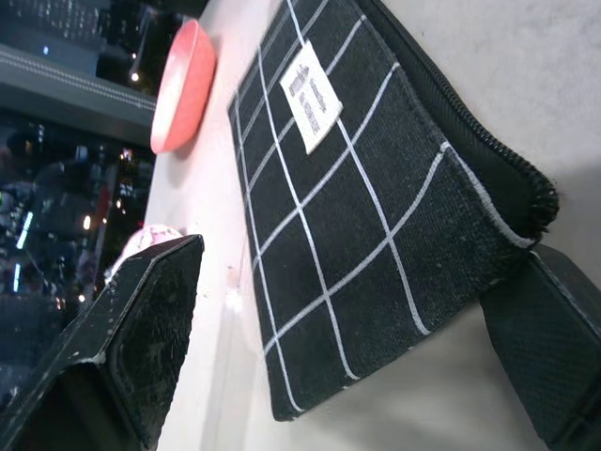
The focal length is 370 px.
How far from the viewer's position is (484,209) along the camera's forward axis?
84 mm

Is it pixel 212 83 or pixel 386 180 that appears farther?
pixel 212 83

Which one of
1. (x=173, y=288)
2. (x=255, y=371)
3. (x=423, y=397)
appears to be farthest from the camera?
(x=255, y=371)

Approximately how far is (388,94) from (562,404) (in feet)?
0.32

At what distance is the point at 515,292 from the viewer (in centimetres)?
7.5

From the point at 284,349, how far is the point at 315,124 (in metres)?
0.10

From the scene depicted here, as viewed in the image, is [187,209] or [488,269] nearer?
[488,269]

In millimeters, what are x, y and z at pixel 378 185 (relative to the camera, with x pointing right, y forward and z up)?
(25, 120, 14)

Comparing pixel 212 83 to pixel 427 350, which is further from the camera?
pixel 212 83

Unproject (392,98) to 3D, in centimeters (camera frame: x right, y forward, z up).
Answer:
(3.0, 12.1, 4.3)

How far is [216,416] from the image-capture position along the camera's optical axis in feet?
0.83

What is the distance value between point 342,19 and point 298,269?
112mm

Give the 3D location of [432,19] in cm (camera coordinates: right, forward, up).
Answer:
(4.6, 12.8, 7.3)

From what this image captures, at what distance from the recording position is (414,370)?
0.11 m

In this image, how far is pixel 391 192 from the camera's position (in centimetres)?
11.4

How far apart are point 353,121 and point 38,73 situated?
35.41 inches

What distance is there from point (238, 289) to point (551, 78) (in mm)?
210

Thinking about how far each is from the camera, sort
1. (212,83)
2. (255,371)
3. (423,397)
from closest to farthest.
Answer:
(423,397)
(255,371)
(212,83)

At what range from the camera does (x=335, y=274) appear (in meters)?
0.13

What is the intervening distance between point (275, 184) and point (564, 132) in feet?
0.43

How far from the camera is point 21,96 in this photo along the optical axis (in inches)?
30.31

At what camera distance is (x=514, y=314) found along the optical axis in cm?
7.6

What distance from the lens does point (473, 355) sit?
9.1cm
